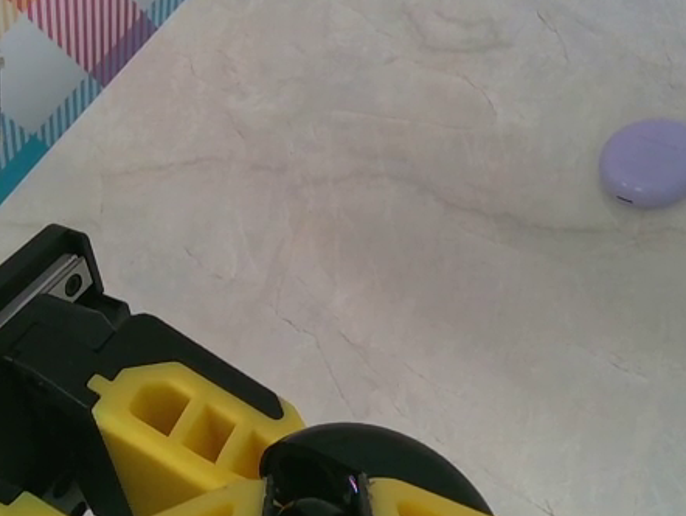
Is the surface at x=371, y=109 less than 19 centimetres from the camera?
no
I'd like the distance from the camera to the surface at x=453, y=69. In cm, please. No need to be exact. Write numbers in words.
forty-three centimetres
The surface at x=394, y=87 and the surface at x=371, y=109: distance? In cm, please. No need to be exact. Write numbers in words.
two centimetres
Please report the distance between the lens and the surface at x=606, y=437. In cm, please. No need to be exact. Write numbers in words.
thirty centimetres
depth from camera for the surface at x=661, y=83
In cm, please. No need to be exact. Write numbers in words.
thirty-seven centimetres
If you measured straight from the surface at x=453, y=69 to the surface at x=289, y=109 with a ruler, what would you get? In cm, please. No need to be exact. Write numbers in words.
thirteen centimetres
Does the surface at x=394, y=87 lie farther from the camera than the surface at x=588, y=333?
yes
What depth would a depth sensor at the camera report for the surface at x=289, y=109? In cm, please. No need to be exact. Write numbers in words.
forty-eight centimetres
